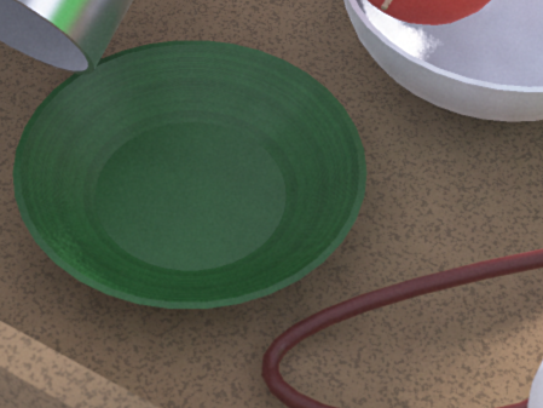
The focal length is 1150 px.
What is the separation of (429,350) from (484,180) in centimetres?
9.2

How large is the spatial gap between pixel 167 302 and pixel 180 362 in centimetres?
2.7

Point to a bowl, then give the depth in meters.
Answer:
(539, 21), 0.567 meters

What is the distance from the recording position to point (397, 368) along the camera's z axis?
1.464 ft

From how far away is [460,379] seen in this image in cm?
44.5

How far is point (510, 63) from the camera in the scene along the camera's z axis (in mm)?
549

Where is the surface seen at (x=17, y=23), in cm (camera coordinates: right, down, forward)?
(-11.6, -8.2, 51.7)

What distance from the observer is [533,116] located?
0.491 meters

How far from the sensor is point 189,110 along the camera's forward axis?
1.698ft

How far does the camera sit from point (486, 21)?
1.860 ft

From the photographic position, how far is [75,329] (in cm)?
45.0

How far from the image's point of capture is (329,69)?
0.547 metres

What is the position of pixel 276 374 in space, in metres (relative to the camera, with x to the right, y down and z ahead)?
(0.002, 0.063, 0.432)

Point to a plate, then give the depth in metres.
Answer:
(190,174), 0.497 metres
